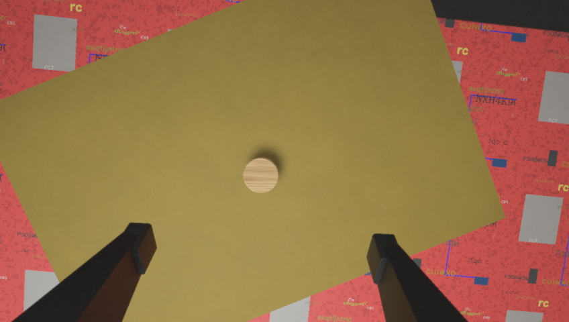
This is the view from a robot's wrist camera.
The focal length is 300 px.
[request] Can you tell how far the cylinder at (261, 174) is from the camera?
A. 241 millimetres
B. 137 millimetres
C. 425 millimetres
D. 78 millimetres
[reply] C
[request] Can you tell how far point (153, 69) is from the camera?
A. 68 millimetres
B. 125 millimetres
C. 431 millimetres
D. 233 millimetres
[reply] C
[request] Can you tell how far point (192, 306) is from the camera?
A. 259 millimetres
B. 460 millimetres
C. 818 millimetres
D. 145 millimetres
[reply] B
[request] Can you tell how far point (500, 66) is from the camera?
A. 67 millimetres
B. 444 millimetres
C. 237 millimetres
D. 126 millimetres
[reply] B
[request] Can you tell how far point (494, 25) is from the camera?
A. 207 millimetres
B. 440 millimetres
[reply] B
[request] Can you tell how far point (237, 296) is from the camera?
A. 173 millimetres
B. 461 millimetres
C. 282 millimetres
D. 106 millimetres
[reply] B
